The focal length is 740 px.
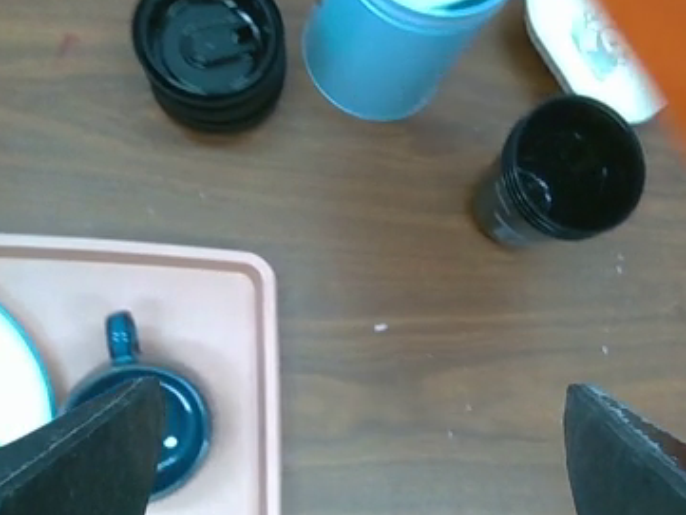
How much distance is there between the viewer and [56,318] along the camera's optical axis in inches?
18.43

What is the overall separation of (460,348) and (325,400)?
0.103 metres

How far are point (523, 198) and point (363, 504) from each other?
23.0 cm

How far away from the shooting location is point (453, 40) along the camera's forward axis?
17.12 inches

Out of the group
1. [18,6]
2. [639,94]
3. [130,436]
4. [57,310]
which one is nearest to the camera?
[130,436]

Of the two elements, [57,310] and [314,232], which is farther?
[314,232]

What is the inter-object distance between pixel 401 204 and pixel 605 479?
427 mm

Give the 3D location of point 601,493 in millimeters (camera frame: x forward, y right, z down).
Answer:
(120, 44, 40)

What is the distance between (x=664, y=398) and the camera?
1.795ft

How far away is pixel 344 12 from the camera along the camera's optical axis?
0.437 meters

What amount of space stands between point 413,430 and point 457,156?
203mm

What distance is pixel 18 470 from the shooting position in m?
0.100

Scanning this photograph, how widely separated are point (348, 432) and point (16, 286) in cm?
23.0

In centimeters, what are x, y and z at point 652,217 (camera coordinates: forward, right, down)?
(57.2, 24.6, -3.2)

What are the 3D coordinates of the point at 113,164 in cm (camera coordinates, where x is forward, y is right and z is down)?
(50.8, -15.2, -6.2)

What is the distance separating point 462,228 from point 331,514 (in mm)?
221

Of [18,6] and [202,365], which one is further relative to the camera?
[18,6]

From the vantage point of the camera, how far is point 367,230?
1.740ft

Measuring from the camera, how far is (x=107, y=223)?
501mm

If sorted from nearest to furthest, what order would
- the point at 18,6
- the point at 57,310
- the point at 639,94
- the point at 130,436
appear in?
the point at 130,436
the point at 57,310
the point at 18,6
the point at 639,94

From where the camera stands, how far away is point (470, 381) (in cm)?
52.4

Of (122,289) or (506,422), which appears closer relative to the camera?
(122,289)

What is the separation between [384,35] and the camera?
0.428 metres
